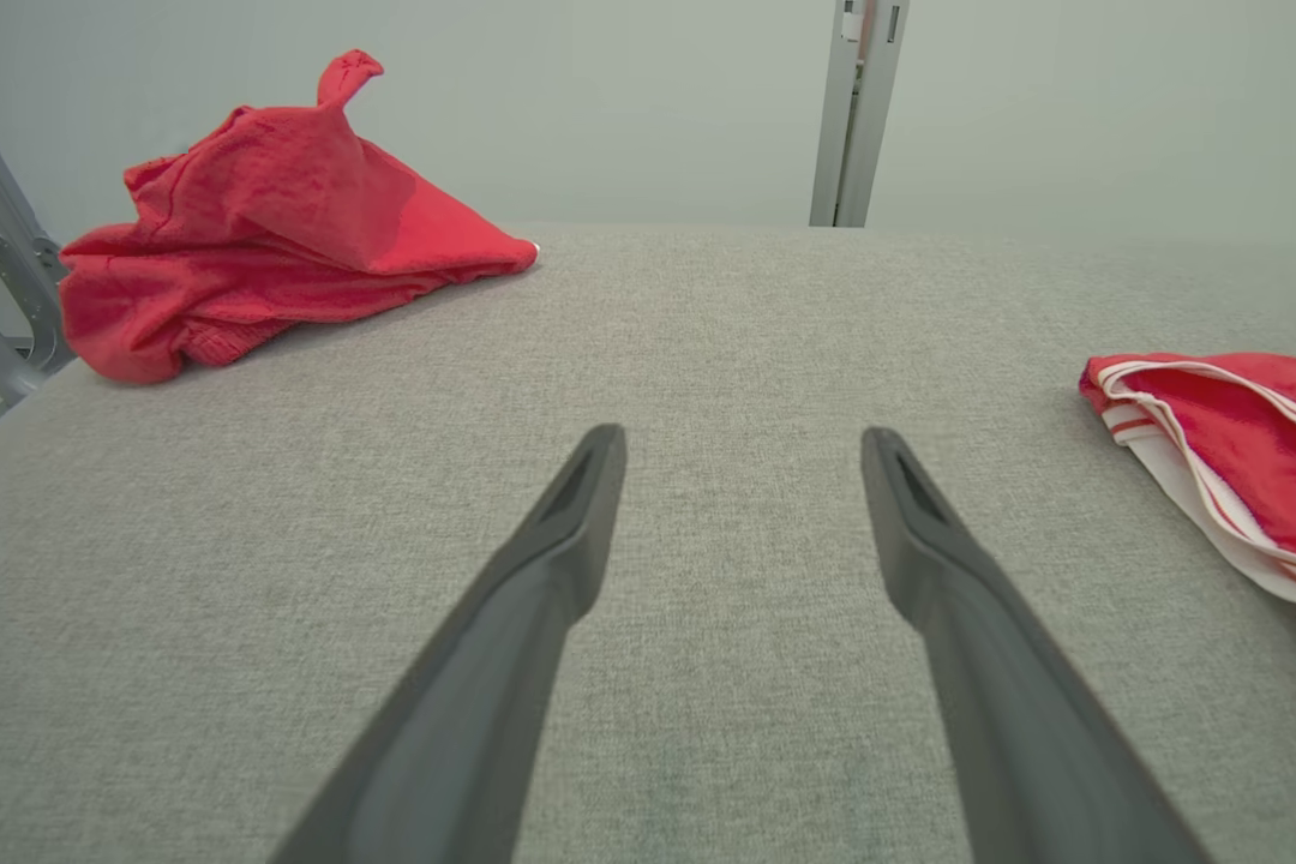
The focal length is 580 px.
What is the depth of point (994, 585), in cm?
7.2
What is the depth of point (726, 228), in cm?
43.4
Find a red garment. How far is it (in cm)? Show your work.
Position in the image: (291, 232)
Edges: (242, 107), (310, 321)
Size in the image = sqrt((310 - 242)**2 + (321 - 107)**2) = 225 px
Physical size ~ 9.6 cm
Distance from the camera = focal length * physical size / size in the image = 580 * 9.6 / 225 = 24.7 cm
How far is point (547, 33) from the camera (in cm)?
61.2
